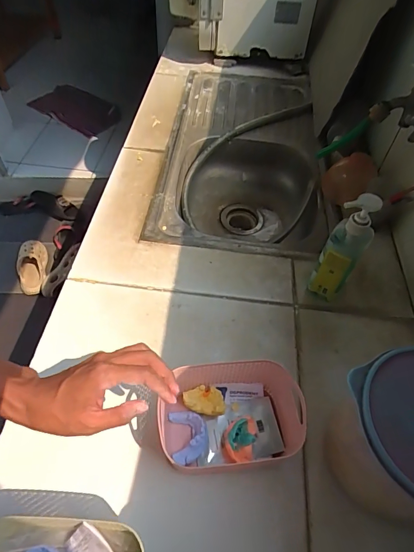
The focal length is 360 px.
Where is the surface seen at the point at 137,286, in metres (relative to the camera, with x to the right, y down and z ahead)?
(-0.121, 0.019, 0.627)

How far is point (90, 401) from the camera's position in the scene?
34.6cm

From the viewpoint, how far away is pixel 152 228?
716 millimetres

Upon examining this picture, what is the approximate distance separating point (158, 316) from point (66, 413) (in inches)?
10.57

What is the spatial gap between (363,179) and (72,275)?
2.033ft

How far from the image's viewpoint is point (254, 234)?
910 millimetres

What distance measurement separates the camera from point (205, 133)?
94.3 centimetres

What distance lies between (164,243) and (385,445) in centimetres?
48.1

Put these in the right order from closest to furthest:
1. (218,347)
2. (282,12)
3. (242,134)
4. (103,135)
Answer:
(218,347), (242,134), (282,12), (103,135)

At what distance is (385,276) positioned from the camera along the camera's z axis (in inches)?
26.58

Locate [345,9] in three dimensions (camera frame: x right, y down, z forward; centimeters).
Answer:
(39.2, -75.4, 102.8)

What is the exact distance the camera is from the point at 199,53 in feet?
3.883

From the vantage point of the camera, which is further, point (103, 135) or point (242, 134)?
point (103, 135)

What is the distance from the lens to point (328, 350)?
577mm

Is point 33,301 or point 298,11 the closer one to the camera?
point 298,11

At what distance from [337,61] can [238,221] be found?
610 millimetres

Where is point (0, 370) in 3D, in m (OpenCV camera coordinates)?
(-0.207, 0.095, 0.362)

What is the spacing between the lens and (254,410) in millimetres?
504

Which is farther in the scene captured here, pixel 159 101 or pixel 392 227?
pixel 159 101

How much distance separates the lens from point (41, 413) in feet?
1.135

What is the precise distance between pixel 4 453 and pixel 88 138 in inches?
79.62

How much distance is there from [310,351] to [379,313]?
15.0 centimetres

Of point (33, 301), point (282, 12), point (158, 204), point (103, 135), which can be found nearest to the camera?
point (158, 204)
